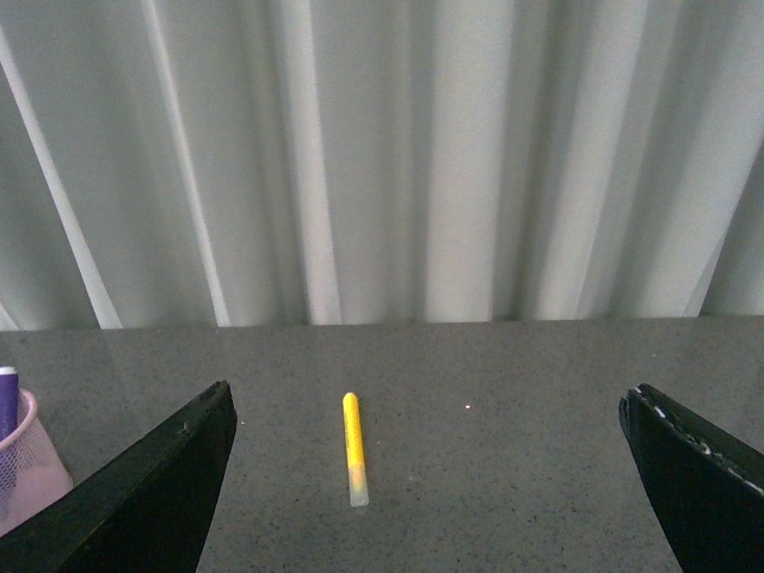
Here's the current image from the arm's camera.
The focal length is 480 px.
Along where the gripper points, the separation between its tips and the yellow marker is 9 inches.
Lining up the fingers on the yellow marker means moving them 1 inch to the left and 11 inches down.
